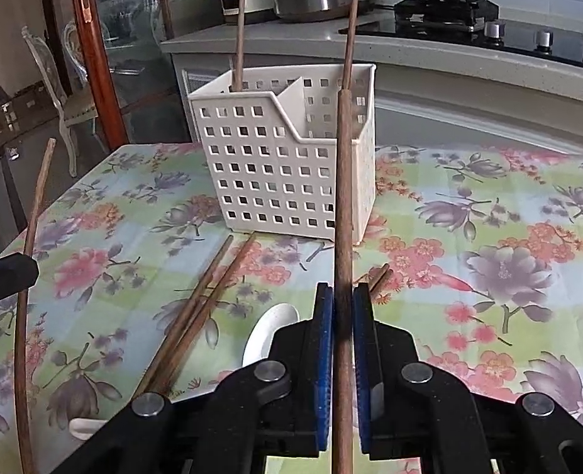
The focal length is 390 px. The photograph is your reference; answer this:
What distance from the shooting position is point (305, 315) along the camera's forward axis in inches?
11.75

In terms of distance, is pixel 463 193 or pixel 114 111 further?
pixel 114 111

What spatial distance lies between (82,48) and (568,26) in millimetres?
1596

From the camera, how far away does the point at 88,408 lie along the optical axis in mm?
248

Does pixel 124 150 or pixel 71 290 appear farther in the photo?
pixel 124 150

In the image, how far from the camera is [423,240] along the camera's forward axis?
34.5 centimetres

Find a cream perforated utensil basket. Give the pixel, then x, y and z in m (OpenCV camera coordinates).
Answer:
(288, 158), at (-0.003, -0.064, 0.315)

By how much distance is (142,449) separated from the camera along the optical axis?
0.060m

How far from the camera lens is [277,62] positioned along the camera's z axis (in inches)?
35.32

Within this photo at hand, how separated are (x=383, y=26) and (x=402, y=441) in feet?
2.980

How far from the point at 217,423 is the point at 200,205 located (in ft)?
1.314

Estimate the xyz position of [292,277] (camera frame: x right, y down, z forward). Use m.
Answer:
(0.001, 0.035, 0.334)

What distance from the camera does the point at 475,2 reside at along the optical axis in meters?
0.700

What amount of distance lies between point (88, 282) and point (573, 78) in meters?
0.691

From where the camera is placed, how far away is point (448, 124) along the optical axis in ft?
2.194

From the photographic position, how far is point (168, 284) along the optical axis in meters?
0.349

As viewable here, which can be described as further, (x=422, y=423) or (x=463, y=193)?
(x=463, y=193)

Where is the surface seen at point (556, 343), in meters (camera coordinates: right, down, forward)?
(0.190, 0.083, 0.228)
